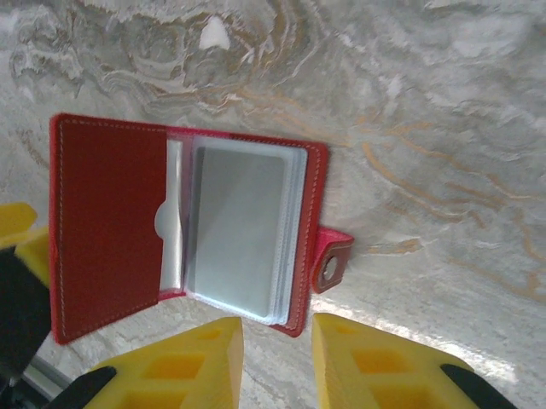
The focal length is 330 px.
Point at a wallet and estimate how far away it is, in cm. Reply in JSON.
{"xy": [165, 212], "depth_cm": 18.6}
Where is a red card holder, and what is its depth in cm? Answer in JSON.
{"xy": [108, 178], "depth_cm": 14.9}
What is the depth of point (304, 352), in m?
0.182
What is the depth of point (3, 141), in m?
0.311
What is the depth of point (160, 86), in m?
0.209
